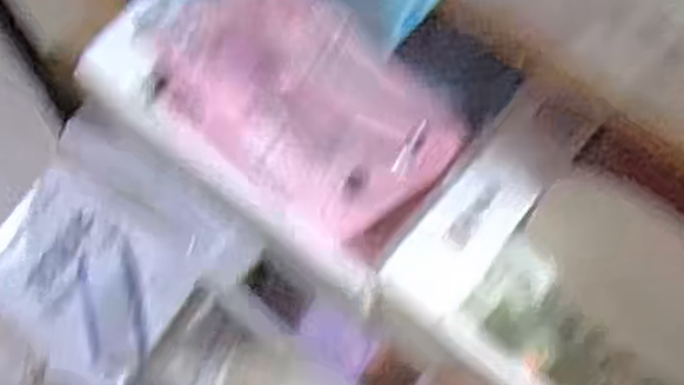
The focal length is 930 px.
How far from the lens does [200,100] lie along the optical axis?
464 mm

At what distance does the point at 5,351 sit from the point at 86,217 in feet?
0.743

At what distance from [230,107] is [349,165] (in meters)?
0.066

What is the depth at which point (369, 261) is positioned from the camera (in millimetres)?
444

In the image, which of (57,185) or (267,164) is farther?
(57,185)

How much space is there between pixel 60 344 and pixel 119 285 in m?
0.099

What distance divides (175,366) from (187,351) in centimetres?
2.4

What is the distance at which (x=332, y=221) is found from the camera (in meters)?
0.440

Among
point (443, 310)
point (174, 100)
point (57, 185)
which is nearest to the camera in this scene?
point (443, 310)

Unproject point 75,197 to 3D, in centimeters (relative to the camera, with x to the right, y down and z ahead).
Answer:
(-32.6, 0.6, 113.0)

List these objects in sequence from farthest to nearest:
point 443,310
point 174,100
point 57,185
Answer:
point 57,185
point 174,100
point 443,310

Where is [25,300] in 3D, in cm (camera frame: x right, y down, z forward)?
(-39.0, 13.3, 113.5)

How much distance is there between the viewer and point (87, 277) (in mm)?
1111

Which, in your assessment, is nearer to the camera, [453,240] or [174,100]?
[453,240]

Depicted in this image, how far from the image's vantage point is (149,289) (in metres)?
1.108

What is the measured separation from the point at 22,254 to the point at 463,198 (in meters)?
0.839

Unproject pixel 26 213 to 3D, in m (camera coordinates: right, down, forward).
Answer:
(-0.391, 0.026, 1.142)

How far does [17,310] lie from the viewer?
1.134 m

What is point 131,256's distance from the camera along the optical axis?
1.117 meters

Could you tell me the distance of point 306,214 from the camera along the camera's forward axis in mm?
444

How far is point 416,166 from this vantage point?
1.482 ft

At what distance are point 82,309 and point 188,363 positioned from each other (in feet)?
0.502

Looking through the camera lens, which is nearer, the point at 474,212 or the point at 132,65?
the point at 474,212
